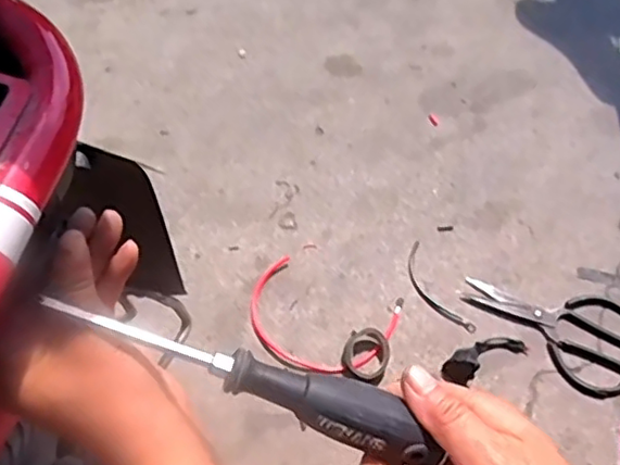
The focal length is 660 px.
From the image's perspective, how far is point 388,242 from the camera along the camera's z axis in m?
0.88

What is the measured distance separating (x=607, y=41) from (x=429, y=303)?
1.907 feet

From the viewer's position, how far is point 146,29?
1.08 metres

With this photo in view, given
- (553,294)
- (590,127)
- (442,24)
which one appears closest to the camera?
(553,294)

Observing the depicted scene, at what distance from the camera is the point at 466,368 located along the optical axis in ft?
2.52

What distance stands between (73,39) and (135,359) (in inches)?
36.41

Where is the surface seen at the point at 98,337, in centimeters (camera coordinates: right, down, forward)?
(-10.0, 4.9, 30.8)

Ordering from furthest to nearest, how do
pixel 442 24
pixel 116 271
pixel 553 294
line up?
pixel 442 24 > pixel 553 294 > pixel 116 271

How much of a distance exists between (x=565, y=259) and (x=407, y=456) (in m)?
0.64

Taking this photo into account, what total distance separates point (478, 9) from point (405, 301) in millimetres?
574

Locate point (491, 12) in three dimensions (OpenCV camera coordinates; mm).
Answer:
(308, -373, 1119)

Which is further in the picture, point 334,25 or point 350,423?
point 334,25

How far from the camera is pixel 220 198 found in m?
0.91

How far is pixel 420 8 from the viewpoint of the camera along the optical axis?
1.14 meters

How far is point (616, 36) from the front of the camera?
3.551ft

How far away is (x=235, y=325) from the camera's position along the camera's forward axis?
2.634 feet

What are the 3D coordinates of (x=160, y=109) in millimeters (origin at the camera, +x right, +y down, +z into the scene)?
(-229, -188, 1001)

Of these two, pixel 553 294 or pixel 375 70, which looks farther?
pixel 375 70

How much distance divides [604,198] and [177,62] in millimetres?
677

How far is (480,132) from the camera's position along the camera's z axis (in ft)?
3.25

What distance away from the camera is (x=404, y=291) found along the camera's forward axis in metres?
0.84

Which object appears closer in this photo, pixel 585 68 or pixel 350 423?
pixel 350 423

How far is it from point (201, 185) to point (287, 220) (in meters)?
0.14
